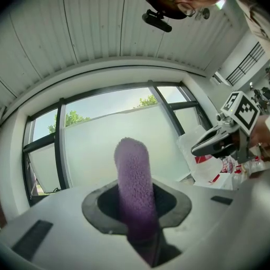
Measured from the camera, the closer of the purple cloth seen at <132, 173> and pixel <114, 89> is the purple cloth seen at <132, 173>.
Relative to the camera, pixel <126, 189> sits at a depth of seven centimetres.
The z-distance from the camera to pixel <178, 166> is one hundred one centimetres.
